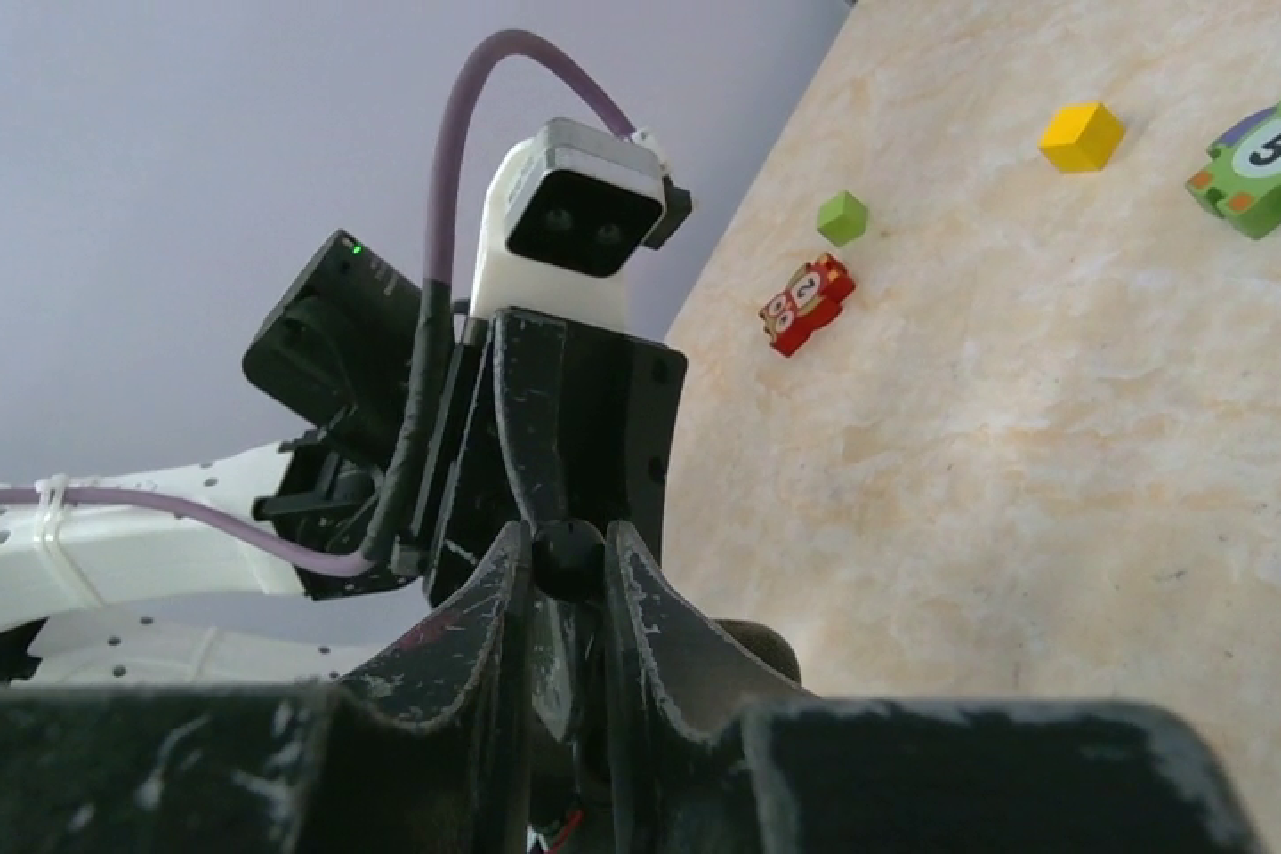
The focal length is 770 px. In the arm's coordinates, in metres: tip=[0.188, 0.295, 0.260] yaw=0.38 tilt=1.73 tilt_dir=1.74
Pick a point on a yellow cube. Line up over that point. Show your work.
Yellow cube: pixel (1086, 132)
Going straight down, the gripper lands at: (576, 538)
Error right in the image ≈ 0.165 m
Error up in the image ≈ 0.303 m
Image right, in the arm's axes = (cos(yaw), sin(yaw)) = (cos(0.38), sin(0.38)) = (0.929, 0.371)
Image up, in the arm's axes = (-sin(yaw), cos(yaw)) = (-0.371, 0.929)
Move = error right × image right + error up × image up = 0.165 × (0.929, 0.371) + 0.303 × (-0.371, 0.929) = (0.041, 0.343) m
New position = tip + move = (0.188, 0.295) + (0.041, 0.343) = (0.229, 0.638) m
Length of the move = √(0.041² + 0.343²) = 0.345 m
Lined up already (within 0.02 m)? 0.345 ≥ 0.02, so no
